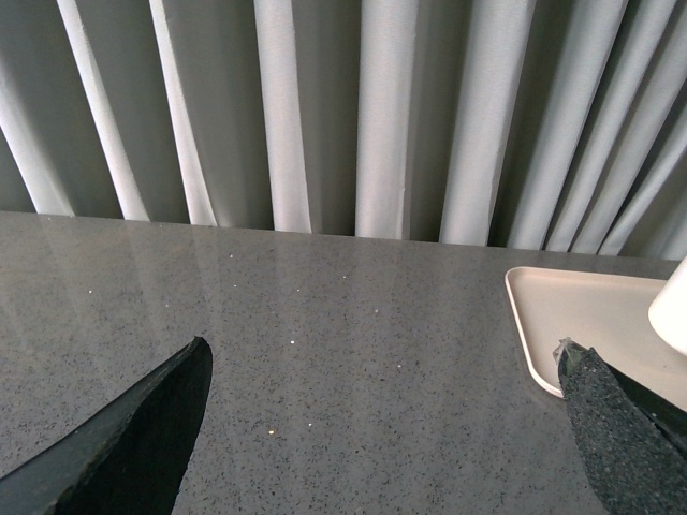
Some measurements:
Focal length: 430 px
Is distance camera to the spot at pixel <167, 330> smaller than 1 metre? yes
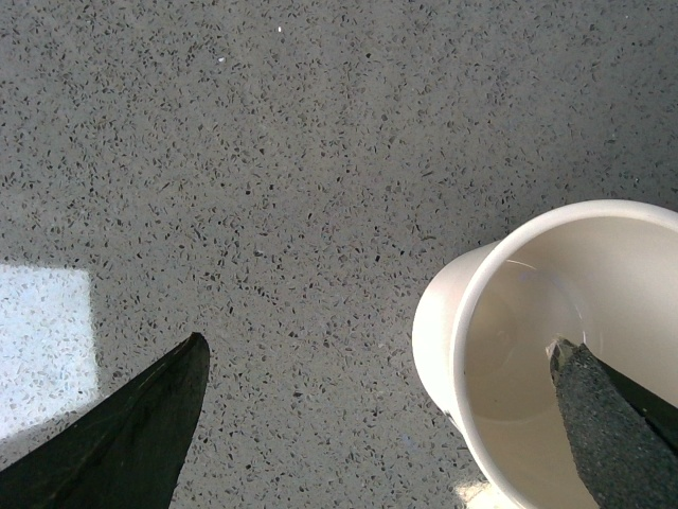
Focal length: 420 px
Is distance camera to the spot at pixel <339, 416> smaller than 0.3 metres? yes
